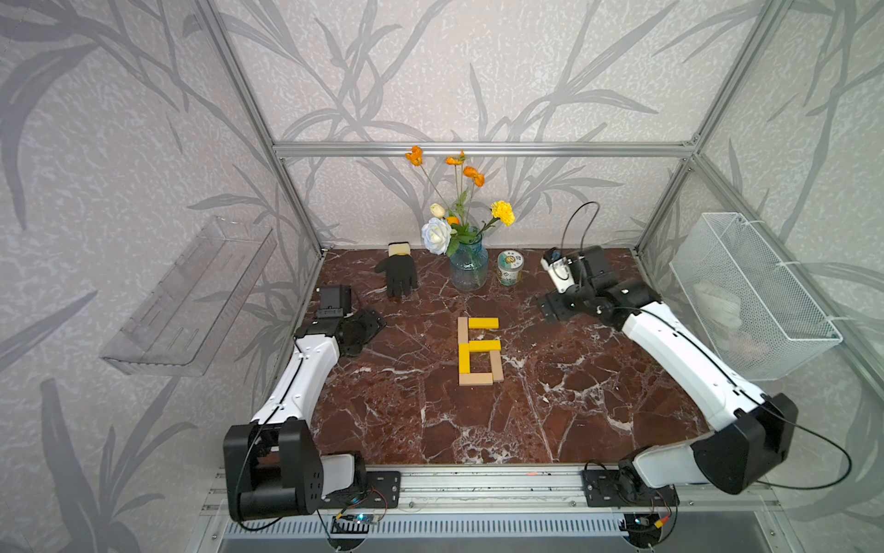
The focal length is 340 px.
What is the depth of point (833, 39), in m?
0.629
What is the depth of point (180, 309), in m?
0.679
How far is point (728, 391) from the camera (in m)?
0.432
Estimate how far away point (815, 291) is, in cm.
63.6
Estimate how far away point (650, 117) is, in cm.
92.2
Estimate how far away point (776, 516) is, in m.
0.731
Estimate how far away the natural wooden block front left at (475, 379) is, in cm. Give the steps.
Physical size ~ 9.2 cm
Opposite edges: (458, 379), (492, 379)
Apparent size = 492 - 458 = 34 px
Distance = focal length * physical size / apparent size = 340 * 9.2 / 34 = 92.0 cm
